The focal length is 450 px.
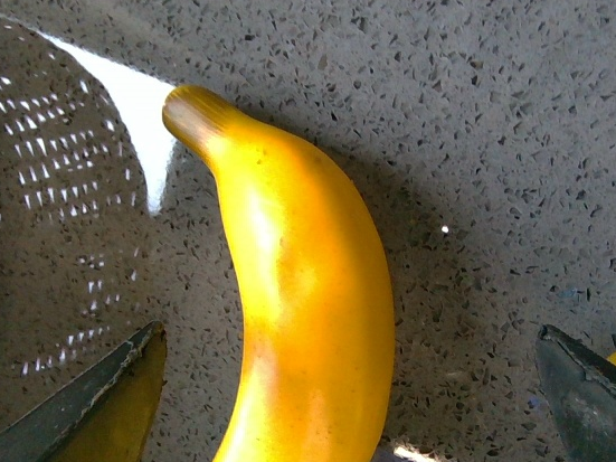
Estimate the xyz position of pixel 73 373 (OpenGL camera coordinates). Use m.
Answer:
(-0.086, -0.052, -0.163)

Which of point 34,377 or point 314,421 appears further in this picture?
point 34,377

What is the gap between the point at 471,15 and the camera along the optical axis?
0.382 feet

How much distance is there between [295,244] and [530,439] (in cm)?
8.8

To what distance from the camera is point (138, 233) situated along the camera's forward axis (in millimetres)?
151

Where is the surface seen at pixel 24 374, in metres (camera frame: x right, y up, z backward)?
(-0.108, -0.055, -0.169)

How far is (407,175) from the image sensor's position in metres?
0.125

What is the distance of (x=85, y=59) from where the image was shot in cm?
14.9

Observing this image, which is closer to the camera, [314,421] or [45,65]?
[314,421]

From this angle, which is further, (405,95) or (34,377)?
(34,377)

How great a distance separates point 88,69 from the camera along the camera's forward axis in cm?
14.9

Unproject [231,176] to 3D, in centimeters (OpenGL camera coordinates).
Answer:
(-1.9, 1.4, -11.1)

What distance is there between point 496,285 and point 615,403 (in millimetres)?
48

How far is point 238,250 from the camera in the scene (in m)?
0.109

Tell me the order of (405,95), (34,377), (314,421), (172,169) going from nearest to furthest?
(314,421) → (405,95) → (172,169) → (34,377)

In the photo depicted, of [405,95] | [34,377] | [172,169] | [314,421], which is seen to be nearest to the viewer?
[314,421]

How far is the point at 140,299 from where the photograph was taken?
0.501 feet

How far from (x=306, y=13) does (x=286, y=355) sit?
0.310ft

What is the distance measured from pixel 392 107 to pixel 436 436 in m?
0.096

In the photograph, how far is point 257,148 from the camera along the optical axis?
0.111 metres

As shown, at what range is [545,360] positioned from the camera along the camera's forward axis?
96 mm

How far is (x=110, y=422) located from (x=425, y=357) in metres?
0.086

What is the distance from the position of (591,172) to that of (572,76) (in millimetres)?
25
